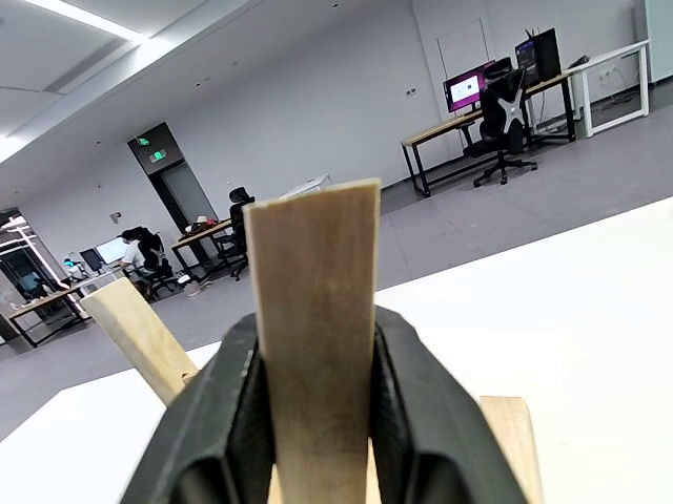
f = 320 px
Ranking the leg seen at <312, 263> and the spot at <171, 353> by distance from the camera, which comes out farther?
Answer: the spot at <171, 353>
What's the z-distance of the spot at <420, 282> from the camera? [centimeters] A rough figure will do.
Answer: 53 centimeters
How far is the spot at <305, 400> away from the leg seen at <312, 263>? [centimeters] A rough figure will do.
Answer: 3 centimeters
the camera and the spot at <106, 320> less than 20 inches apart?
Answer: yes
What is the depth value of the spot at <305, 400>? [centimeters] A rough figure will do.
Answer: 7 centimeters
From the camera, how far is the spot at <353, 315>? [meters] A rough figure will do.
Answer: 0.07 meters
